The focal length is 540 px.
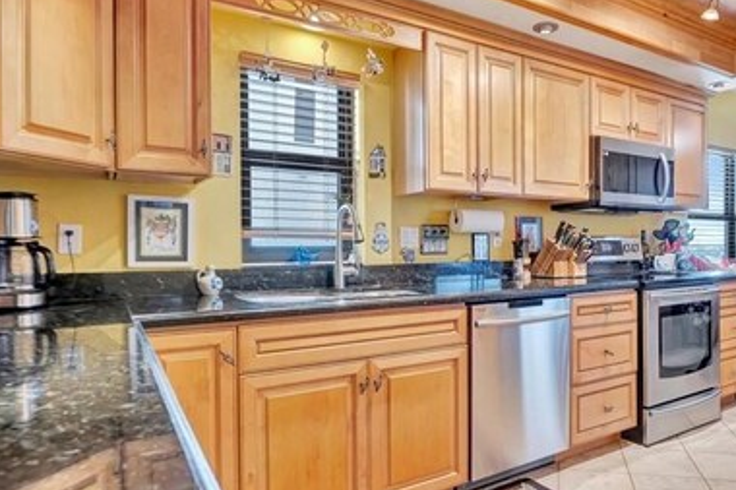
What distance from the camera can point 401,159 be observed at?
2803 mm

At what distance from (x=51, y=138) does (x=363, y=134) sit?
4.61 ft

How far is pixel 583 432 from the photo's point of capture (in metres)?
2.63

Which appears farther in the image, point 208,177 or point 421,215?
point 421,215

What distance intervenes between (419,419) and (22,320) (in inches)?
54.7

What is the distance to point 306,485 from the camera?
2.04 m

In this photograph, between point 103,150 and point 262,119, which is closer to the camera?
point 103,150

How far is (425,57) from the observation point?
8.53 feet

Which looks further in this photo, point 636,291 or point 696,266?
point 696,266

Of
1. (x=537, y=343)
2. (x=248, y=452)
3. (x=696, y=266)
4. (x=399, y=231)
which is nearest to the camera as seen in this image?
(x=248, y=452)

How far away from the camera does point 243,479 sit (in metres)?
1.95

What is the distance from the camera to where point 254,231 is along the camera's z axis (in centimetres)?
263

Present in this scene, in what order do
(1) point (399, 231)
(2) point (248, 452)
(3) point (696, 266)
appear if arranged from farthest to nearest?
(3) point (696, 266) → (1) point (399, 231) → (2) point (248, 452)

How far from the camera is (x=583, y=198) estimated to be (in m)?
3.08

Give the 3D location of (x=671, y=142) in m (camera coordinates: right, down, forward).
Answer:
(2.13, -0.72, 3.45)

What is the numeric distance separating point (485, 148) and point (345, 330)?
129cm

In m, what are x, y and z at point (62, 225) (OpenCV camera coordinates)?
(-1.13, -0.08, 2.24)

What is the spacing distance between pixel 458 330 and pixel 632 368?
1.22 meters

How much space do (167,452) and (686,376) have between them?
10.3 ft

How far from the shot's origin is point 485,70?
275cm

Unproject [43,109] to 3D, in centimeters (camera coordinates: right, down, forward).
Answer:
(-98, -42, 181)

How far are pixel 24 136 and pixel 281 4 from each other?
1.08 meters

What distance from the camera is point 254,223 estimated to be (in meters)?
2.64
